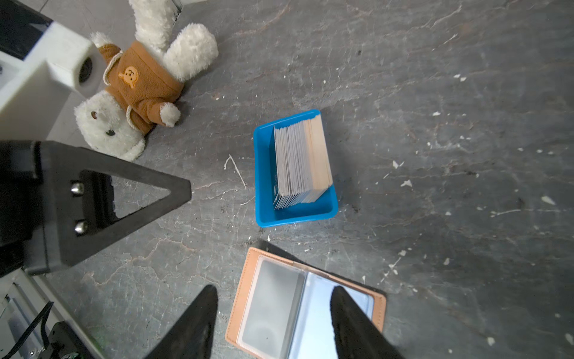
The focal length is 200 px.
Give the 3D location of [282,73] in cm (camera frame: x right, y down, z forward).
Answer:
(1.3, -17.5, 35.2)

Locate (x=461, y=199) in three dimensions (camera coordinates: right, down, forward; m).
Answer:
(0.195, 0.019, 0.209)

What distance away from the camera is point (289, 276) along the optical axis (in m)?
0.24

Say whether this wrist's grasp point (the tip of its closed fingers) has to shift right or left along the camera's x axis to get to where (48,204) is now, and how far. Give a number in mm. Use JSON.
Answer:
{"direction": "left", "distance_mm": 123}

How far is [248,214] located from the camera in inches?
11.54

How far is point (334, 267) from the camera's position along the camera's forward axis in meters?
0.23

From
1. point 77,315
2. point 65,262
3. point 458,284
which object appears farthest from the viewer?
point 77,315

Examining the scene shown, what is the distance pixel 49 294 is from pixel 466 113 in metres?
0.74

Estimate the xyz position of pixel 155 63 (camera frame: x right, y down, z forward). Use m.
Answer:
(-0.225, -0.206, 0.380)

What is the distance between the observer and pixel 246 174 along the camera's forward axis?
31.5cm

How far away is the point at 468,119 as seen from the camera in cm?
22.9

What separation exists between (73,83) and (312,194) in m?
0.22

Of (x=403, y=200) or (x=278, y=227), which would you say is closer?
(x=403, y=200)

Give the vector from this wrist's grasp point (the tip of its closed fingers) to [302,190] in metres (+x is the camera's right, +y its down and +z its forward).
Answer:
(0.031, -0.039, 0.129)

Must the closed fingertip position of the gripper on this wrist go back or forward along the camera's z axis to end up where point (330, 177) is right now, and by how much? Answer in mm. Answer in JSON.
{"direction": "forward", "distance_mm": 121}

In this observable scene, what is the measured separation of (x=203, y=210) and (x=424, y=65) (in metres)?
0.37

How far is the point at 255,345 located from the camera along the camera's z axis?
0.755ft

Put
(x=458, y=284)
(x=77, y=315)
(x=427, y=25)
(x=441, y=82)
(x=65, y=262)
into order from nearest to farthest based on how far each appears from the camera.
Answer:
(x=65, y=262) → (x=458, y=284) → (x=441, y=82) → (x=427, y=25) → (x=77, y=315)

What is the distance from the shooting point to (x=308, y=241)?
25.2 cm

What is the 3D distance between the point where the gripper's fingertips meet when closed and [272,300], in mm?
165

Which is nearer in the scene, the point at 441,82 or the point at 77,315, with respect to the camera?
the point at 441,82

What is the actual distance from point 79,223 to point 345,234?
0.774 ft

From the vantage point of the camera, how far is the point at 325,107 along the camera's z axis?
0.987 ft

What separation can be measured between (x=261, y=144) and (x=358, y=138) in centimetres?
13.0

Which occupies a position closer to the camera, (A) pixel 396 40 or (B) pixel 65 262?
(B) pixel 65 262

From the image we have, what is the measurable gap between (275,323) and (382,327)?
0.11m

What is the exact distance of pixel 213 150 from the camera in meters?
0.36
